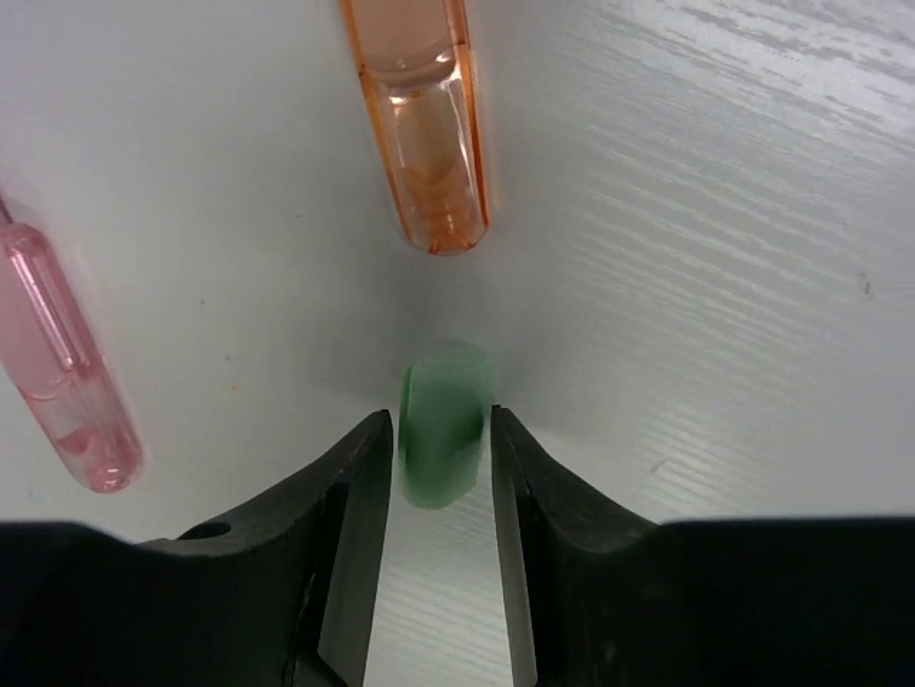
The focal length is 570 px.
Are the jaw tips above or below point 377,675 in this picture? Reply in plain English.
In the picture, the jaw tips are above point 377,675.
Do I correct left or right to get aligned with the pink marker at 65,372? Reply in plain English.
In this image, the pink marker at 65,372 sits on the gripper's left.
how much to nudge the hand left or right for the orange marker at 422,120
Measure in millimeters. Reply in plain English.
Measured sideways from the fingers, the position of the orange marker at 422,120 is 3mm left.
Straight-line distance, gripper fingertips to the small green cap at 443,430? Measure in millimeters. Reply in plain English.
The straight-line distance between the gripper tips and the small green cap at 443,430 is 4mm.
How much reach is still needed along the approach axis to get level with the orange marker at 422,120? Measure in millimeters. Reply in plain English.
The orange marker at 422,120 lies ahead of the gripper tips, along the gripper axis, by 40mm.
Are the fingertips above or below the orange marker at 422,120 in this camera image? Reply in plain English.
The fingertips appear below the orange marker at 422,120 in the camera image.
